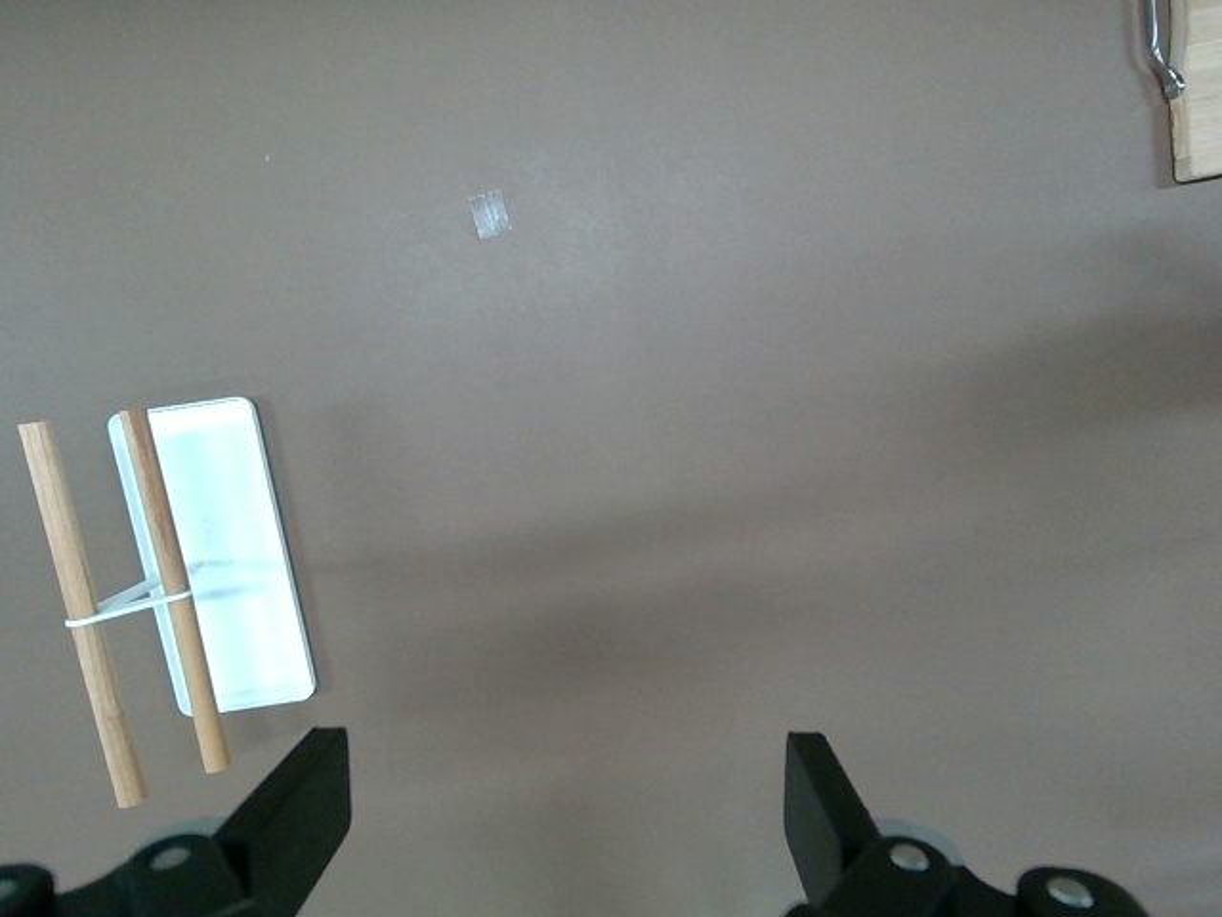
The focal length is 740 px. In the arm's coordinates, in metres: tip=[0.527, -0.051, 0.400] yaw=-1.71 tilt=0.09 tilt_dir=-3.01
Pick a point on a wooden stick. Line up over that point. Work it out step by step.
Wooden stick: at (44, 459)
Spot straight below the gripper: (590, 457)
Error right in the image ≈ -0.311 m
Error up in the image ≈ 0.026 m
Image right, in the arm's axes = (cos(yaw), sin(yaw)) = (cos(-1.71), sin(-1.71)) = (-0.139, -0.990)
Image up, in the arm's axes = (-sin(yaw), cos(yaw)) = (0.990, -0.139)
Move = error right · image right + error up · image up = -0.311 · (-0.139, -0.990) + 0.026 · (0.990, -0.139) = (0.069, 0.304) m
Target = tip + move = (0.527, -0.051) + (0.069, 0.304) = (0.596, 0.253) m
Length of the move = √(0.069² + 0.304²) = 0.312 m
Lined up already (within 0.02 m)? 0.312 ≥ 0.02, so no
